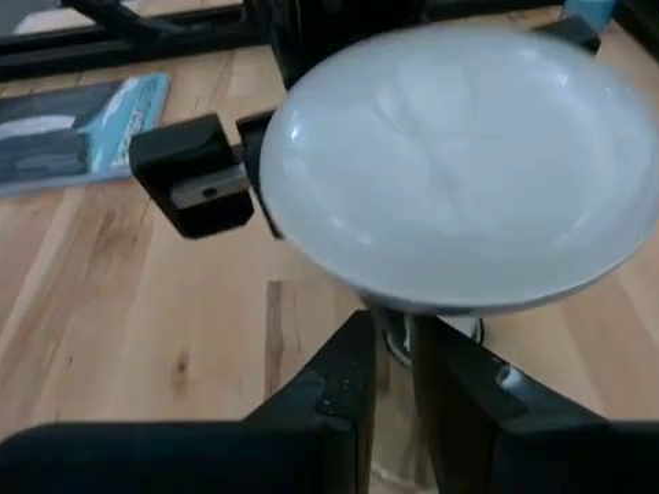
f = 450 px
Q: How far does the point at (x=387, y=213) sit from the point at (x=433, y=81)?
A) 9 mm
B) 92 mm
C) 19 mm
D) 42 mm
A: D
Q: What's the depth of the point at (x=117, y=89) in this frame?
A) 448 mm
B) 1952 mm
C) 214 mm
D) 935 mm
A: A
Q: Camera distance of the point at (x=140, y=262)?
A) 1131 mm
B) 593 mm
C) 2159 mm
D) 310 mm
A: D
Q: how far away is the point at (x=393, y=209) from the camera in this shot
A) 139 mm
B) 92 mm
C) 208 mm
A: B
